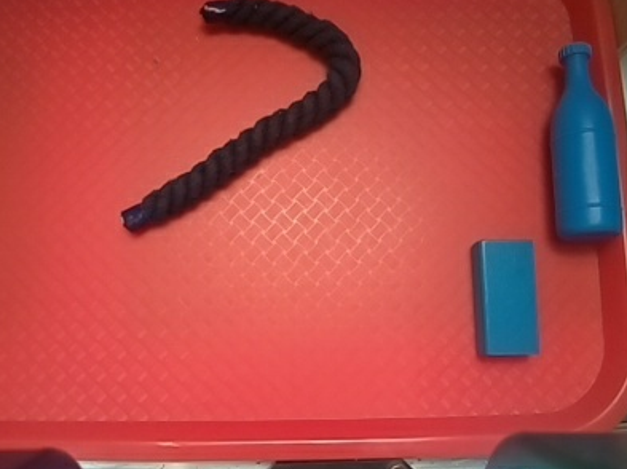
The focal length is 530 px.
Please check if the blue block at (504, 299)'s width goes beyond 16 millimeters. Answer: yes
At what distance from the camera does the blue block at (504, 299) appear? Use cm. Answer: Around 29 centimeters.
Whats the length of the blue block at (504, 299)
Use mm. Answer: It comes to about 63 millimeters.
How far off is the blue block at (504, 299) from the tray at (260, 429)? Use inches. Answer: They're about 6 inches apart.
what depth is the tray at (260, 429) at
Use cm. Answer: The depth is 28 centimeters.
